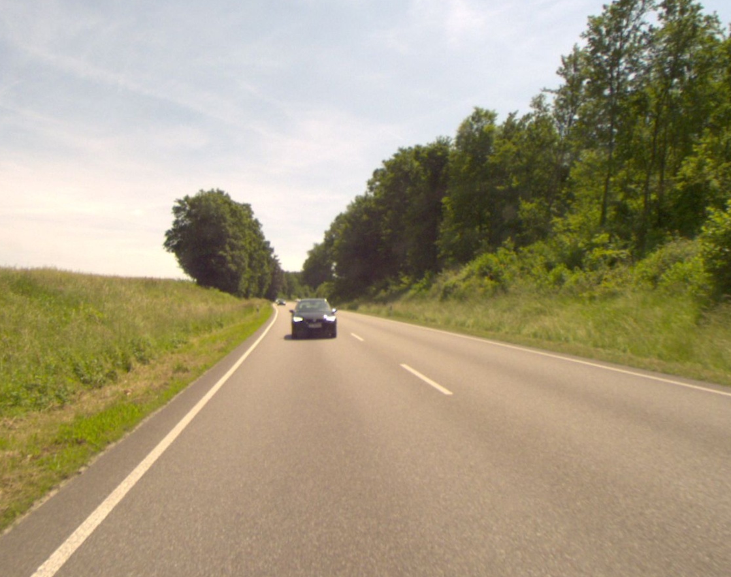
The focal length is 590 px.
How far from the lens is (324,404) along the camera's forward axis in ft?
30.6

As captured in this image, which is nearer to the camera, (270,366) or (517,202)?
(270,366)

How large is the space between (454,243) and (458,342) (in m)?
49.5

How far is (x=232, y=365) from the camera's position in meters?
14.6

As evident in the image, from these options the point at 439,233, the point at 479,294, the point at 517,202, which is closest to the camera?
the point at 479,294

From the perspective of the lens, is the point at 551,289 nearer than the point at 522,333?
No

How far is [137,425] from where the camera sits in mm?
7504

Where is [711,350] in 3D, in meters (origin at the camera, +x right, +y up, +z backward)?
(7.27, -1.35, -13.51)

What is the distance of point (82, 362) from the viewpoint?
11.5m

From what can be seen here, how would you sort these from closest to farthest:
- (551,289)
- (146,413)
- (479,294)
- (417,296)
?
(146,413), (551,289), (479,294), (417,296)

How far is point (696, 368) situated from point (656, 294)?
9063mm

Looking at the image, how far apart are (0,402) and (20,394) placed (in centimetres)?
38

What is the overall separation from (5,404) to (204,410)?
2.81m

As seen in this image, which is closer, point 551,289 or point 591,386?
point 591,386

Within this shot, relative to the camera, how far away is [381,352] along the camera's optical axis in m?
17.6

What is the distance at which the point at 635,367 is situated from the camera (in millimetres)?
13032

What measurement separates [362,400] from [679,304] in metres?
13.9

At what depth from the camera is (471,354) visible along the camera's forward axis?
16.8 m

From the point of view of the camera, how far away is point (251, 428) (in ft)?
24.9

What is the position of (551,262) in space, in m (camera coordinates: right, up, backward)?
(9.47, 1.32, -32.34)

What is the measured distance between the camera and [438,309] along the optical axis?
145 feet

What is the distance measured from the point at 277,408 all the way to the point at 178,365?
6.84 meters

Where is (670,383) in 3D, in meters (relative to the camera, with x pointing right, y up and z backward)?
(5.33, -1.70, -11.16)
